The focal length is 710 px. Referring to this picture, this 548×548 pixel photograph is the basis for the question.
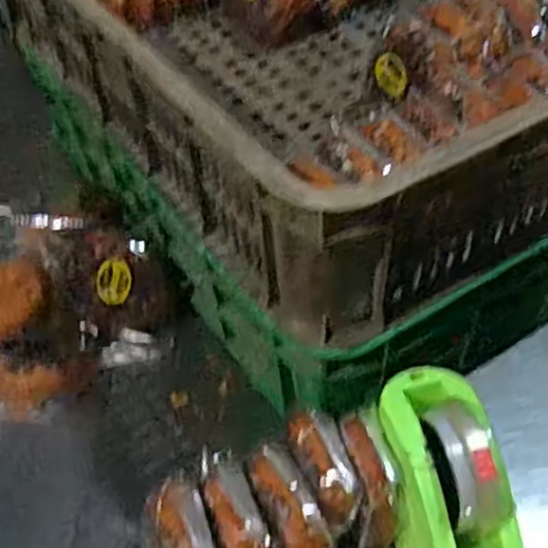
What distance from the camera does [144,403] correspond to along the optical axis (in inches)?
25.50

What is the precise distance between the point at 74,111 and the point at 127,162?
11.3 centimetres

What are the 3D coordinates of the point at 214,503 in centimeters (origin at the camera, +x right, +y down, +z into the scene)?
(-4.0, 15.7, 48.0)

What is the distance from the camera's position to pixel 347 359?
1.641ft

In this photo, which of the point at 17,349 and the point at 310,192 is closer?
the point at 310,192

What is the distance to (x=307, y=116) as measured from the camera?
0.704 m

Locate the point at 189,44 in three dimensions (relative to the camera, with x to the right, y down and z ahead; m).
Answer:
(-0.094, -0.256, 0.814)

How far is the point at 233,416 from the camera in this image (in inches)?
24.88

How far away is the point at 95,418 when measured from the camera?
25.08 inches

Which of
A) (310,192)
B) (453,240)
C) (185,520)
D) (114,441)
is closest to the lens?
(310,192)

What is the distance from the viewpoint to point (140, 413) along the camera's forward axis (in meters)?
0.641

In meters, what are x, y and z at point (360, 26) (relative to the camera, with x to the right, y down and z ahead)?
(0.095, -0.270, 0.788)

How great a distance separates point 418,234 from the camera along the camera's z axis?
1.588 feet

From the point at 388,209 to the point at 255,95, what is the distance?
0.357 meters

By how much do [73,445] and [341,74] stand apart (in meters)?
0.452

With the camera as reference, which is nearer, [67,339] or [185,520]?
[185,520]

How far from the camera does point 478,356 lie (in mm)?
614

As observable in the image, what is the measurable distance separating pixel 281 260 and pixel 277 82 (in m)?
0.330

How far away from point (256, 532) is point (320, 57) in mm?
510

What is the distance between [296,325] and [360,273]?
0.222 ft

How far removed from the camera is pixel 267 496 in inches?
18.85

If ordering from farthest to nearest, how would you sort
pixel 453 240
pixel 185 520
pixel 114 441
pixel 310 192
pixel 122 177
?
pixel 122 177, pixel 114 441, pixel 453 240, pixel 185 520, pixel 310 192

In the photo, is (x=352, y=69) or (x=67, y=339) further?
(x=352, y=69)
